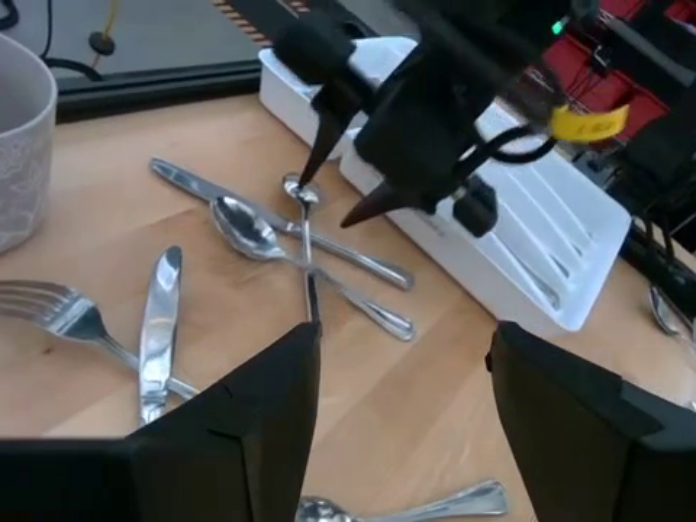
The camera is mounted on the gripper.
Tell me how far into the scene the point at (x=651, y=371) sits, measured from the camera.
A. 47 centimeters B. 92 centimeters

A

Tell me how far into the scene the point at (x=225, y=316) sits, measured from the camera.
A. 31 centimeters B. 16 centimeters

A

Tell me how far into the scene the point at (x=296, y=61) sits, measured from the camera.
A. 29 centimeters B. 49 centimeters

A

